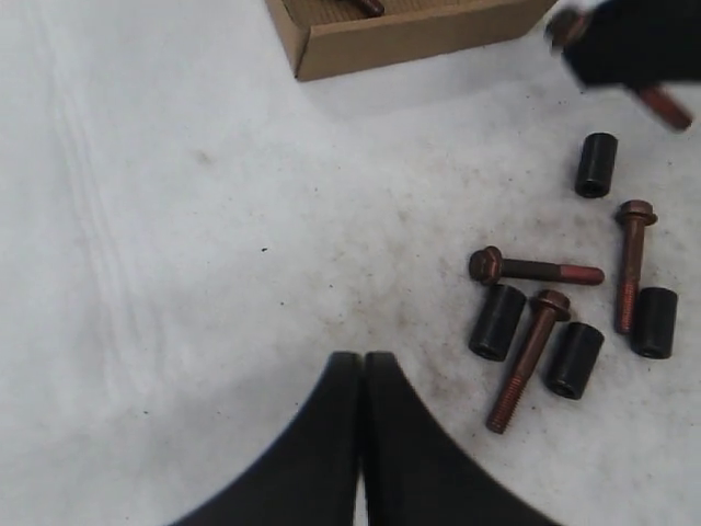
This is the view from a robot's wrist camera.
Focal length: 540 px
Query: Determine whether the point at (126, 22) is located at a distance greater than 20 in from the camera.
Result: no
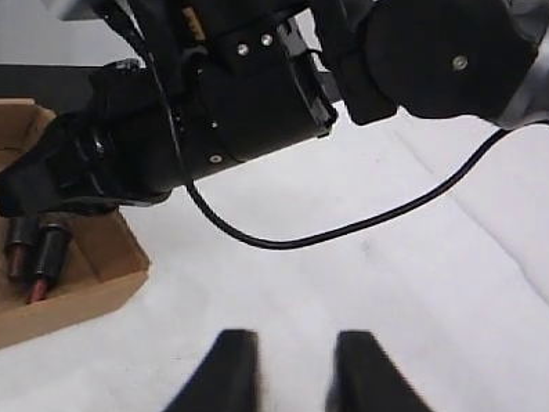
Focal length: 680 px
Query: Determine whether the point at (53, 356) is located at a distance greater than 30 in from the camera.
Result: no
